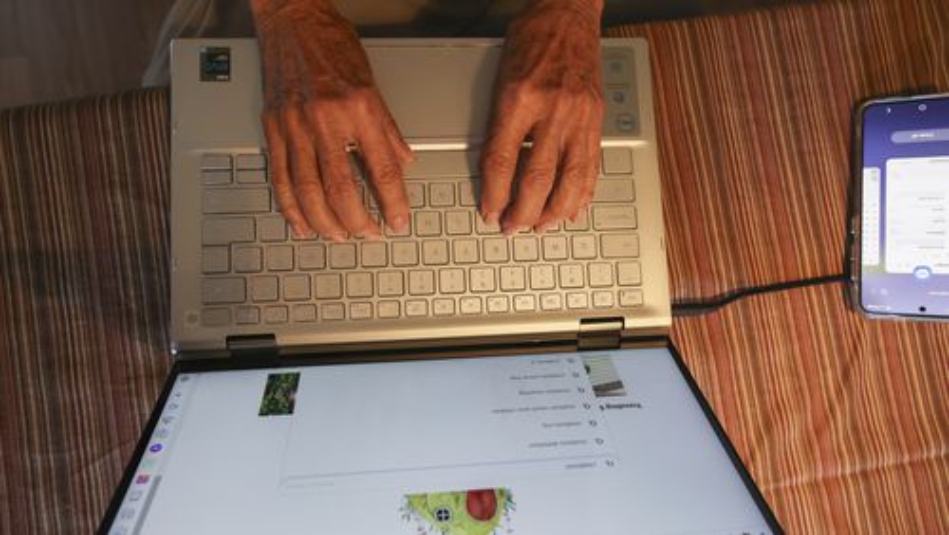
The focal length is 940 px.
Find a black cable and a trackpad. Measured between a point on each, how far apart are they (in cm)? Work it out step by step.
Black cable: pixel (750, 293), depth ~ 66.4 cm
Trackpad: pixel (437, 88), depth ~ 61.8 cm
Gap in the image plane ~ 25.9 cm
Depth gap = 66.4 - 61.8 = 4.6 cm
Total distance = sqrt(gap in the image plane**2 + depth gap**2) = sqrt(25.9**2 + 4.6**2) = 26.3 cm
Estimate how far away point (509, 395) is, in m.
0.568
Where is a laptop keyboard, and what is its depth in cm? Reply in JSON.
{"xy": [410, 258], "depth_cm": 60.4}
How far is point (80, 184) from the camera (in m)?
0.639
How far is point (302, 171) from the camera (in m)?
0.581
